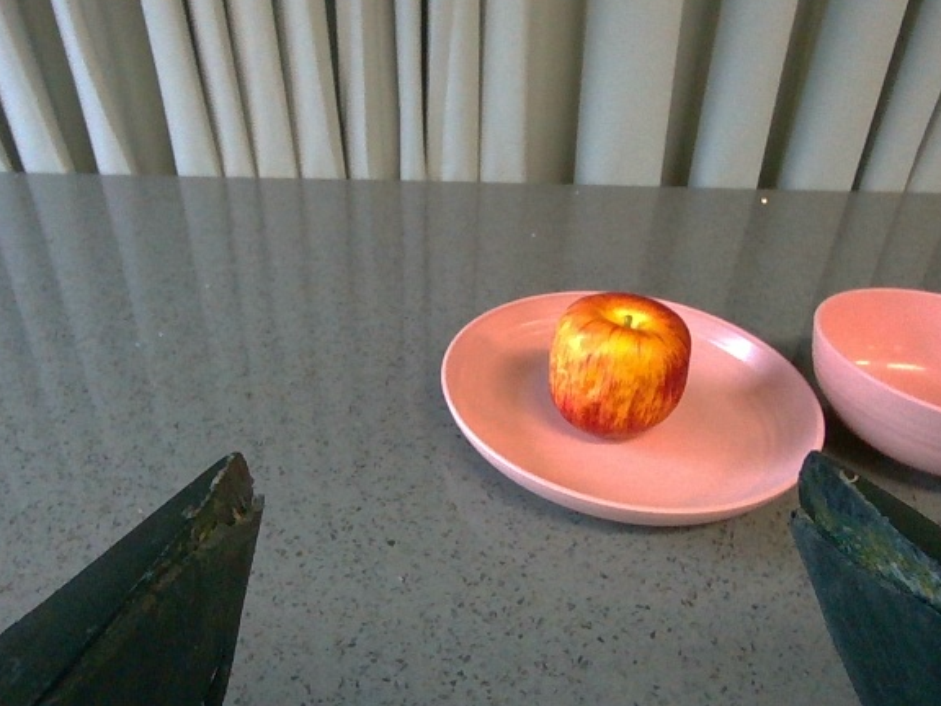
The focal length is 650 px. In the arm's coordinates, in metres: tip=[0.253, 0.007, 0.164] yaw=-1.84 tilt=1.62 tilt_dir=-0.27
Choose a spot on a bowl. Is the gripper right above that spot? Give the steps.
Bowl: pixel (905, 371)
Going straight down, the gripper lands: below the picture
Gap right in the picture ≈ 0.264 m
Gap up in the picture ≈ 0.245 m
Picture right, in the arm's axes = (cos(yaw), sin(yaw)) = (cos(-1.84), sin(-1.84)) = (-0.266, -0.964)
Picture up, in the arm's axes = (-sin(yaw), cos(yaw)) = (0.964, -0.266)
Move = gap right × picture right + gap up × picture up = 0.264 × (-0.266, -0.964) + 0.245 × (0.964, -0.266) = (0.166, -0.320) m
Goal = tip + move = (0.253, 0.007) + (0.166, -0.320) = (0.419, -0.313) m
Length of the move = √(0.166² + (-0.320)²) = 0.360 m
Lined up (within 0.02 m)? 0.360 ≥ 0.02, so no
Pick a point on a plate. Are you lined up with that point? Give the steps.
Plate: pixel (718, 455)
Going straight down, the gripper lands: below the picture
Gap right in the picture ≈ 0.129 m
Gap up in the picture ≈ 0.179 m
Picture right, in the arm's axes = (cos(yaw), sin(yaw)) = (cos(-1.84), sin(-1.84)) = (-0.266, -0.964)
Picture up, in the arm's axes = (-sin(yaw), cos(yaw)) = (0.964, -0.266)
Move = gap right × picture right + gap up × picture up = 0.129 × (-0.266, -0.964) + 0.179 × (0.964, -0.266) = (0.138, -0.172) m
Goal = tip + move = (0.253, 0.007) + (0.138, -0.172) = (0.391, -0.165) m
Length of the move = √(0.138² + (-0.172)²) = 0.221 m
Lined up (within 0.02 m)? 0.221 ≥ 0.02, so no
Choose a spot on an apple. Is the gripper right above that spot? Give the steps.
Apple: pixel (619, 361)
Going straight down, the gripper lands: below the picture
Gap right in the picture ≈ 0.071 m
Gap up in the picture ≈ 0.178 m
Picture right, in the arm's axes = (cos(yaw), sin(yaw)) = (cos(-1.84), sin(-1.84)) = (-0.266, -0.964)
Picture up, in the arm's axes = (-sin(yaw), cos(yaw)) = (0.964, -0.266)
Move = gap right × picture right + gap up × picture up = 0.071 × (-0.266, -0.964) + 0.178 × (0.964, -0.266) = (0.153, -0.116) m
Goal = tip + move = (0.253, 0.007) + (0.153, -0.116) = (0.406, -0.109) m
Length of the move = √(0.153² + (-0.116)²) = 0.192 m
Lined up (within 0.02 m)? 0.192 ≥ 0.02, so no
